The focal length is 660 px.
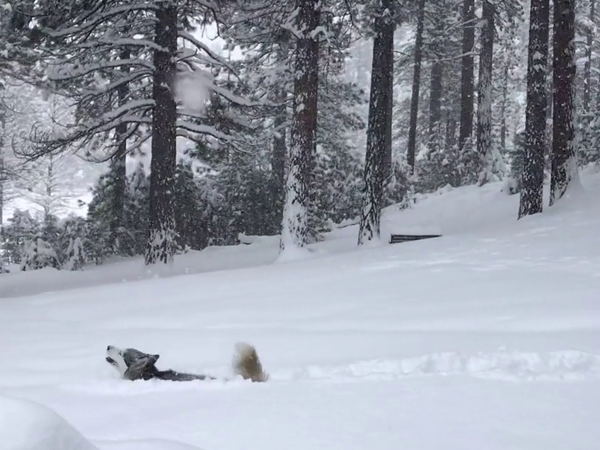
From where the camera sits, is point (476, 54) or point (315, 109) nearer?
point (315, 109)

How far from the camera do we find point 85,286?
16715mm

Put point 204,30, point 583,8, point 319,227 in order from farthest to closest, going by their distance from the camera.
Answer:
point 583,8 > point 319,227 > point 204,30

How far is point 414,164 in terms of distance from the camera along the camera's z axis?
97.4 feet

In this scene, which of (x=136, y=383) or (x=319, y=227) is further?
(x=319, y=227)

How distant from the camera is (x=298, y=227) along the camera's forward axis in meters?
14.5

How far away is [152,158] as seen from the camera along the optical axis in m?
15.1

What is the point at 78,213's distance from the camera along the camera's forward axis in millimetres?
65445

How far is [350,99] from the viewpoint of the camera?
24551mm

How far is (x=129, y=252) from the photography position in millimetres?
22186

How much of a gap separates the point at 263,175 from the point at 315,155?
98.7 inches

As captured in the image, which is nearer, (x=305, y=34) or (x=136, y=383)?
(x=136, y=383)

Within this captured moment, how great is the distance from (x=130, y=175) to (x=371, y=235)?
10092 mm

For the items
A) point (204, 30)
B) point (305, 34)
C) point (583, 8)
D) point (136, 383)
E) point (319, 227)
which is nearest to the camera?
point (136, 383)

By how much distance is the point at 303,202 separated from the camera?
47.3 ft

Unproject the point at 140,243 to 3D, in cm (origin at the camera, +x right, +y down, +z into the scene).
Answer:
(-548, 62, 2230)

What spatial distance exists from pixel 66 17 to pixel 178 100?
3.33m

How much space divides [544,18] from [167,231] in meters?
9.53

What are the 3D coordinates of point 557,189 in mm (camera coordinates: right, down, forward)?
(5637, -767, 14792)

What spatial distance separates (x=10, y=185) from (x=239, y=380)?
137 feet

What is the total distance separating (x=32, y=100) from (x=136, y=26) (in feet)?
158

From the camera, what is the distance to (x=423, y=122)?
144 ft

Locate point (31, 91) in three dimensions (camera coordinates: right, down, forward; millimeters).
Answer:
(-23980, -11920, 57655)
